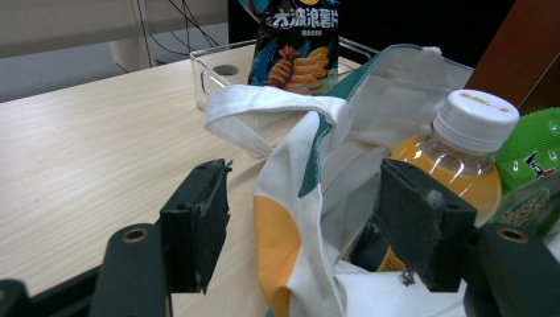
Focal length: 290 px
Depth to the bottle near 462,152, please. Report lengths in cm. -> 13.3
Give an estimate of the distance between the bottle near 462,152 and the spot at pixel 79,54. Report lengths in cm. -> 253.4
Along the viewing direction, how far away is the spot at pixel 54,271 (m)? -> 0.221
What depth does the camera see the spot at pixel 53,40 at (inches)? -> 49.6
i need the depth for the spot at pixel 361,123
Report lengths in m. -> 0.316
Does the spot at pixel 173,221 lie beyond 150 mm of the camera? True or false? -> False
